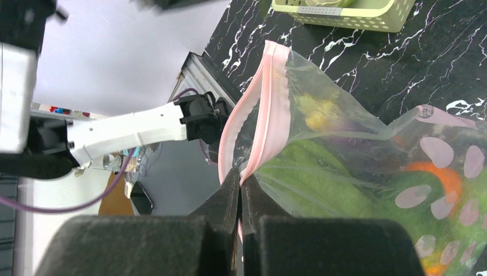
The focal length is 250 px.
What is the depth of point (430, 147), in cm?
31.4
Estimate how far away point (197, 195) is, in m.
0.659
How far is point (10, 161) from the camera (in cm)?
36.0
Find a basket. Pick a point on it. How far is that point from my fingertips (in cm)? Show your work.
Where the fingertips would meet: at (240, 172), depth ≈ 14.9 cm
Basket: at (379, 15), depth ≈ 31.7 cm
Forward = object depth - fingertip depth = 31.7 - 14.9 = 16.8 cm
Right of the fingertips ≈ 17.7 cm
Down from the fingertips ≈ -17.9 cm
Straight-line distance = √(forward² + right² + down²) = √(16.8² + 17.7² + (-17.9)²) = 30.3 cm
